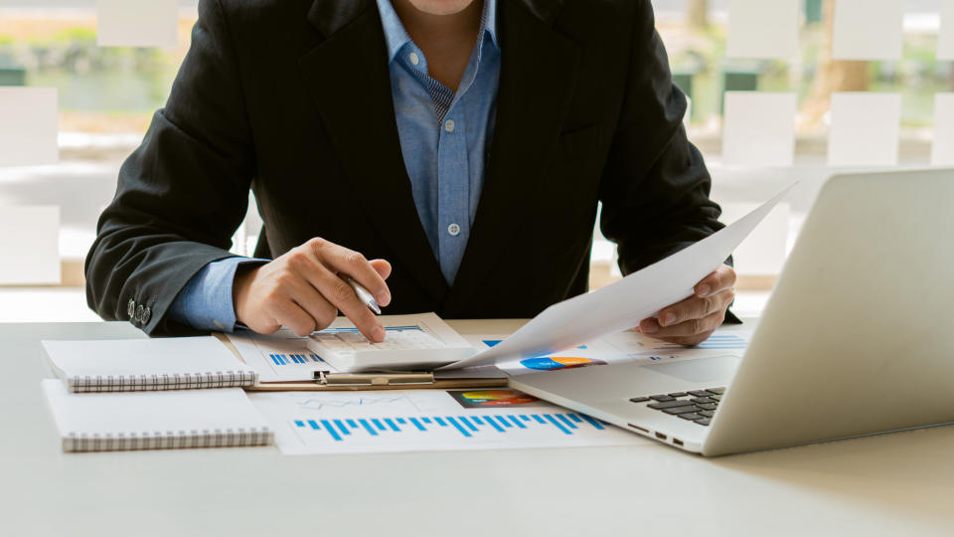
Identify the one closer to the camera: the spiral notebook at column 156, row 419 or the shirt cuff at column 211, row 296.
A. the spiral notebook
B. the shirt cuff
A

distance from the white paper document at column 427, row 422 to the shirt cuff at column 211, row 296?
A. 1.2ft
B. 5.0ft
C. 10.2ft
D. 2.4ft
A

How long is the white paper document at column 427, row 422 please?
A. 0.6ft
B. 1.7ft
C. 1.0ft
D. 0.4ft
C

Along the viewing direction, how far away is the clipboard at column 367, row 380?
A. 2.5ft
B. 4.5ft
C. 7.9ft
B

